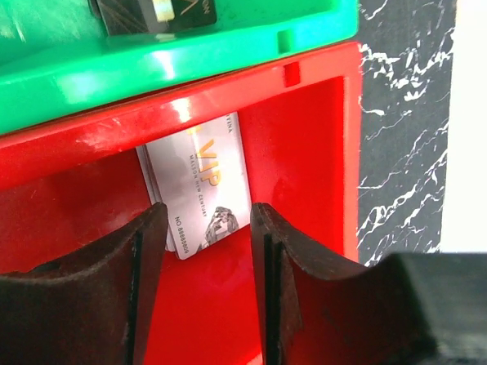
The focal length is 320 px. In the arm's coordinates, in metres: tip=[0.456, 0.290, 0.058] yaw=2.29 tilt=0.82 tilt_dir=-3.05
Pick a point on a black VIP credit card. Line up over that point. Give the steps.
Black VIP credit card: pixel (133, 2)
Going straight down, the gripper lands at: (181, 192)
Gap right in the image: about -0.022 m
Gap up in the image: about 0.089 m
Image right, in the arm's axes = (cos(yaw), sin(yaw)) = (cos(2.29), sin(2.29)) = (-0.659, 0.752)
Image up, in the arm's axes = (-sin(yaw), cos(yaw)) = (-0.752, -0.659)
Move = gap right * image right + gap up * image up = -0.022 * (-0.659, 0.752) + 0.089 * (-0.752, -0.659) = (-0.052, -0.075) m
New position = tip + move = (0.456, 0.290) + (-0.052, -0.075) = (0.404, 0.215) m
Distance to move = sqrt((-0.052)^2 + (-0.075)^2) = 0.091 m
Lined up before the move (within 0.02 m)? 0.091 >= 0.02, so no
